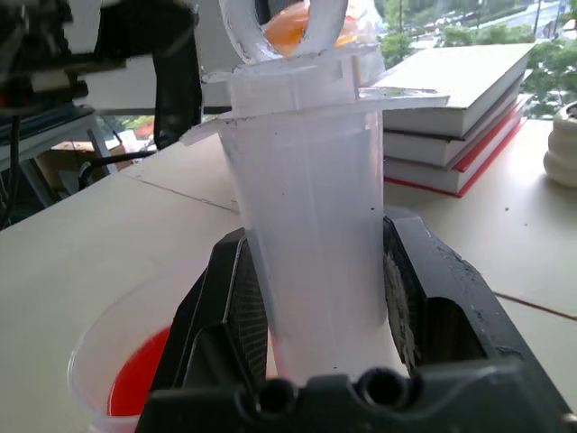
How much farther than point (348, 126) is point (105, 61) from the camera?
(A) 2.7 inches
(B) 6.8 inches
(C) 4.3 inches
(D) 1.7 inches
(C)
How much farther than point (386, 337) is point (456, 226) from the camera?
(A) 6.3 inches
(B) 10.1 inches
(B)
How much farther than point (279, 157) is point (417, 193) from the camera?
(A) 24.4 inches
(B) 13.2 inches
(B)
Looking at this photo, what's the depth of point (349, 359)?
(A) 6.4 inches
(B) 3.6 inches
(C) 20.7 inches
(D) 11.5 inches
(B)
